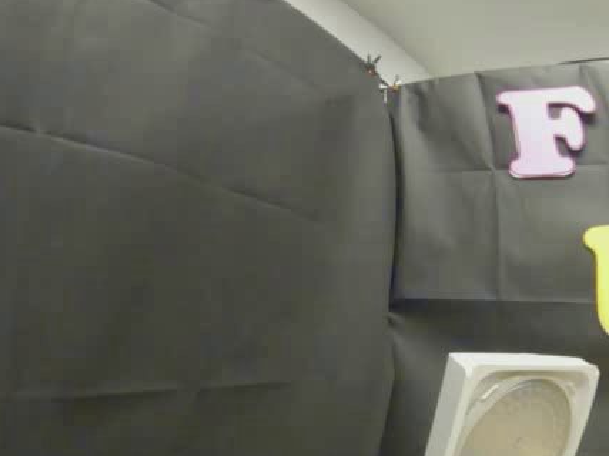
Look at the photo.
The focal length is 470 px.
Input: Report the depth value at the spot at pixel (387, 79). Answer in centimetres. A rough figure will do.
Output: About 170 cm
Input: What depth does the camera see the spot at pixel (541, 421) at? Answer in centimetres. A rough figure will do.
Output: About 47 cm
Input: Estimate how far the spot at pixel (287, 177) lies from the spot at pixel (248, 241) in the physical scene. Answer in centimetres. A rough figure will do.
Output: About 22 cm
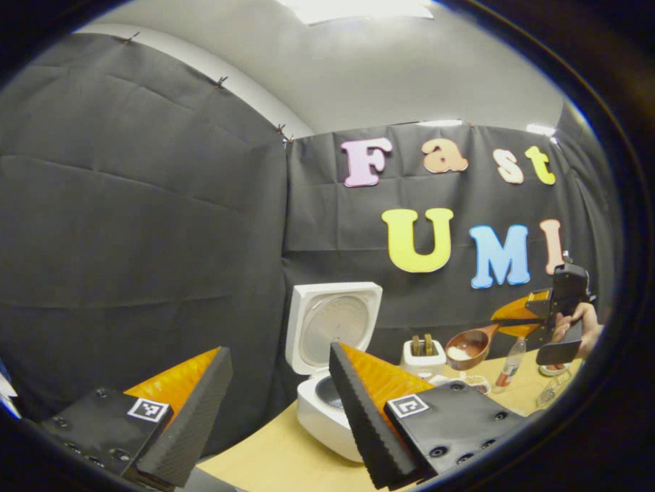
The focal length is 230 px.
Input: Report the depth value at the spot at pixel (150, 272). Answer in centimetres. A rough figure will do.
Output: About 53 cm
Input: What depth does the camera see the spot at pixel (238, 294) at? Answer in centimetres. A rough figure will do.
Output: About 89 cm
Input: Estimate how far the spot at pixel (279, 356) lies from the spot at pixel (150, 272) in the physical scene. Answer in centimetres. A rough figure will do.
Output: About 81 cm
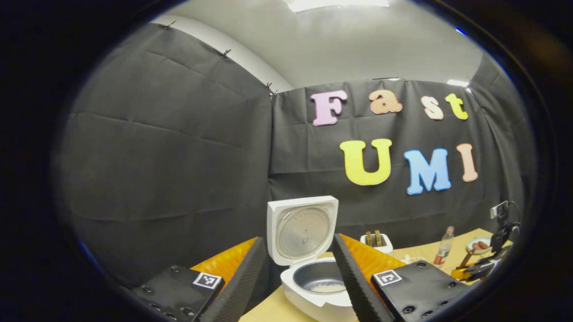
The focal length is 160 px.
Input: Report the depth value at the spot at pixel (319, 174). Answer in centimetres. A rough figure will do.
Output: About 102 cm
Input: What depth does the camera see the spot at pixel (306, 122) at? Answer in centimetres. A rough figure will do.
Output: About 120 cm
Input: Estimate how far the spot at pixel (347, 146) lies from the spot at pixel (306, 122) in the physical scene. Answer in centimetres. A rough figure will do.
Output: About 39 cm
